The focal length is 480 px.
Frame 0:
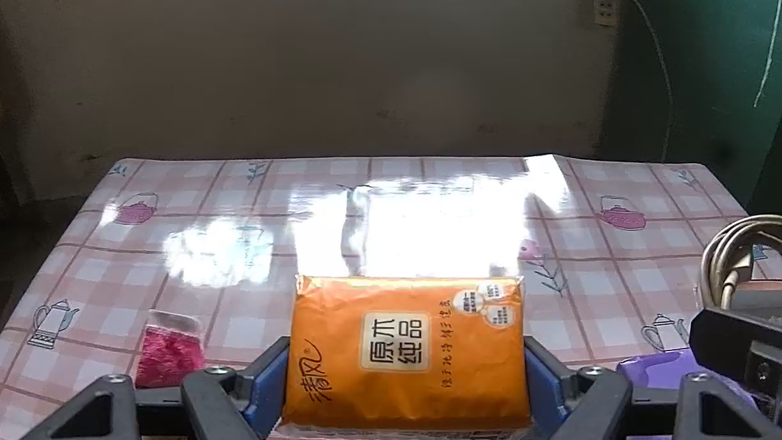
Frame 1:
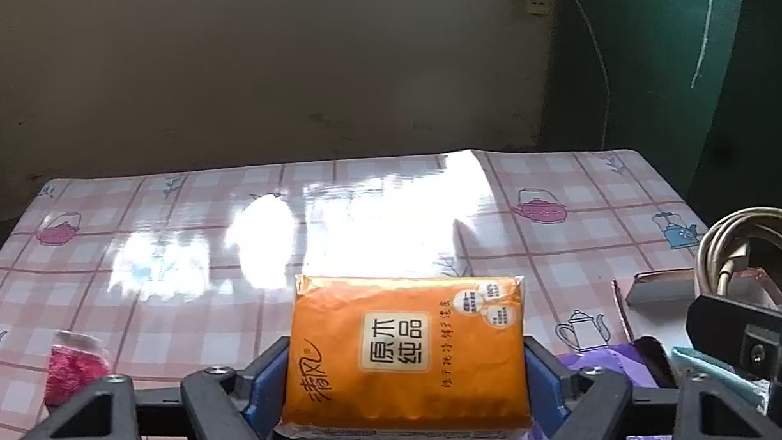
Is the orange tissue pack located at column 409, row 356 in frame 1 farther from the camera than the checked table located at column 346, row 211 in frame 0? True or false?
False.

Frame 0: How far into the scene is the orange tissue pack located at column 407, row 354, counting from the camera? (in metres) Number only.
0.127

